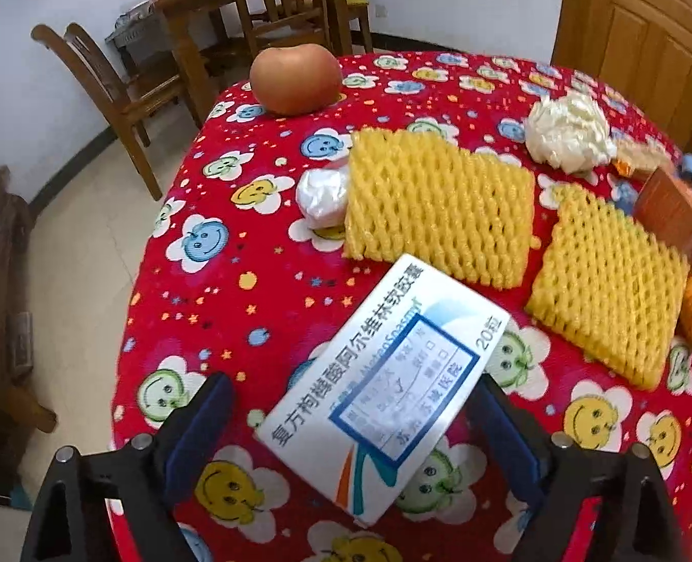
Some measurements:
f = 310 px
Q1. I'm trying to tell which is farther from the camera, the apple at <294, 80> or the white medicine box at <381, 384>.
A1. apple

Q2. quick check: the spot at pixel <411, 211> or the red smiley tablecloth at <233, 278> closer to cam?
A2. spot at pixel <411, 211>

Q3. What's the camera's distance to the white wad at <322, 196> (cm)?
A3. 13.1

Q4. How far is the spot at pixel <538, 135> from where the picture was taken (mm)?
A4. 156

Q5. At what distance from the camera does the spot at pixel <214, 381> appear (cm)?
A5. 10.2

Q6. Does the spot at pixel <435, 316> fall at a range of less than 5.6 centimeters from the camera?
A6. no

